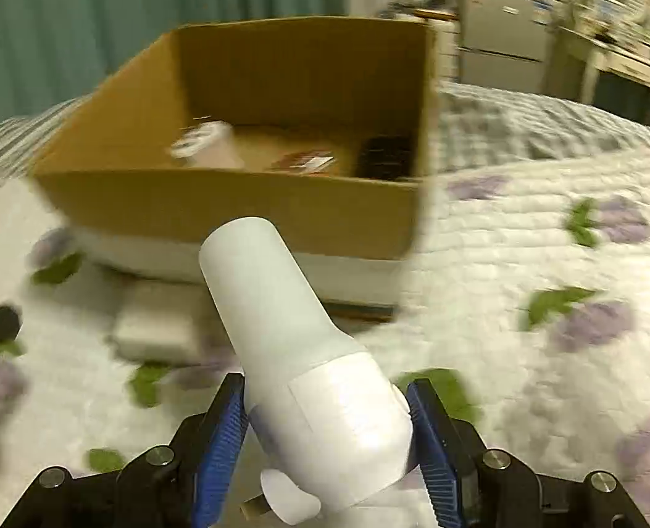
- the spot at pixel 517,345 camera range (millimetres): 189
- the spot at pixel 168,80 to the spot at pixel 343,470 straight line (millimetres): 321
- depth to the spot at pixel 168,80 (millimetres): 282
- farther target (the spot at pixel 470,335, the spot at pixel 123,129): spot at pixel 123,129
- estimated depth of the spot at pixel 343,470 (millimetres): 83
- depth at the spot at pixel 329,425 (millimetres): 88
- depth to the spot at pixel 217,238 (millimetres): 127
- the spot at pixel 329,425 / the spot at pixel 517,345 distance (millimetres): 146
